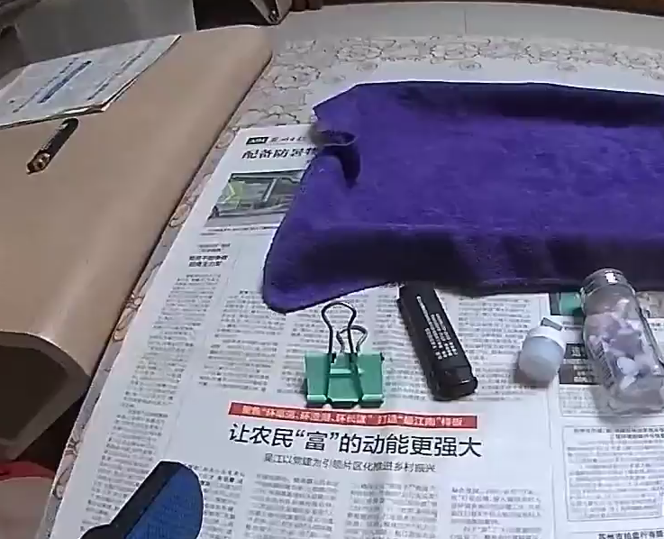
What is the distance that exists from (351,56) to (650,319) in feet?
1.56

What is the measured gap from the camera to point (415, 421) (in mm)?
275

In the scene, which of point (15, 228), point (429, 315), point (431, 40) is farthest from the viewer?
point (431, 40)

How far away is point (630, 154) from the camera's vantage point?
0.41 meters

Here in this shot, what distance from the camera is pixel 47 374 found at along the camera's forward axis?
0.38 m

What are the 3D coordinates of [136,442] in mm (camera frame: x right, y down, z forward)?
(-114, 94, 291)

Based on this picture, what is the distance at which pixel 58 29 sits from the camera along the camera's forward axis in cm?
143.5

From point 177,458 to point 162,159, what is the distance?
0.26 meters

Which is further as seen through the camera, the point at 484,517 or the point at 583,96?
the point at 583,96

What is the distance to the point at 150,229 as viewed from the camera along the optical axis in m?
0.41

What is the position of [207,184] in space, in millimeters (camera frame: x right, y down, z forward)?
(-109, -73, 468)

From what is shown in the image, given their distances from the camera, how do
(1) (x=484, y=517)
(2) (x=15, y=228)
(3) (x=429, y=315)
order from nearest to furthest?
(1) (x=484, y=517) < (3) (x=429, y=315) < (2) (x=15, y=228)

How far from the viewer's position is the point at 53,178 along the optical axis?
1.425 feet

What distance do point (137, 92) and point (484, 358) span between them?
444mm

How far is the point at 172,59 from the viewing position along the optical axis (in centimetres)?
59.3

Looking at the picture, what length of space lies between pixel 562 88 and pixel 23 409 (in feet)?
1.81

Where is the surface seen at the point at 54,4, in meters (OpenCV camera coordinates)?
(-0.844, -0.771, 1.347)

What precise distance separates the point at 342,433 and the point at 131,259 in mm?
208

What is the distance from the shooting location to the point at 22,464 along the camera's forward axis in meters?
0.48

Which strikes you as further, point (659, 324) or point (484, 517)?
point (659, 324)

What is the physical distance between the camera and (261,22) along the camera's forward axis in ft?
6.83

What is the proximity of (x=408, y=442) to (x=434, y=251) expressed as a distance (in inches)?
4.56
